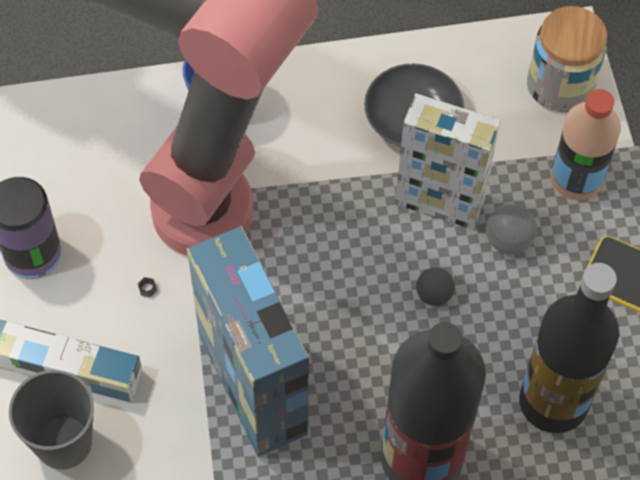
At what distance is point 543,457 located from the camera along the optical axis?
1718 millimetres

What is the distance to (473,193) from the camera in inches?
69.75

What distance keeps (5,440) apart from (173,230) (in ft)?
0.959

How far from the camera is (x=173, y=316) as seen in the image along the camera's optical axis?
5.871 ft

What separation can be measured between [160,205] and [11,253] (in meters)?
0.169

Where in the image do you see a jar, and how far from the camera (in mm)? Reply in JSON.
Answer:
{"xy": [567, 58], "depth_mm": 1821}

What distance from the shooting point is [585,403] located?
1.669 m

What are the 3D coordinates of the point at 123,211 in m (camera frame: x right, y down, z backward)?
(-0.224, -0.033, -1.850)

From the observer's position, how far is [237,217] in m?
1.807

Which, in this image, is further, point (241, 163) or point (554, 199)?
point (554, 199)

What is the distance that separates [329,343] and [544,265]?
26.1cm

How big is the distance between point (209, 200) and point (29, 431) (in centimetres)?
30.6

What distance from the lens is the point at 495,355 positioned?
177.2 centimetres

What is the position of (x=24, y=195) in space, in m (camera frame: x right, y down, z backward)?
(-0.313, -0.047, -1.719)

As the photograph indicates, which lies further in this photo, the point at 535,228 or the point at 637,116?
the point at 637,116

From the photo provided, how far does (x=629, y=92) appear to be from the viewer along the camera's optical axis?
2753 millimetres

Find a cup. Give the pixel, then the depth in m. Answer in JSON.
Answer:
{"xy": [54, 417], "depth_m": 1.725}

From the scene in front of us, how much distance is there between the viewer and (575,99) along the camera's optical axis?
1.889 m
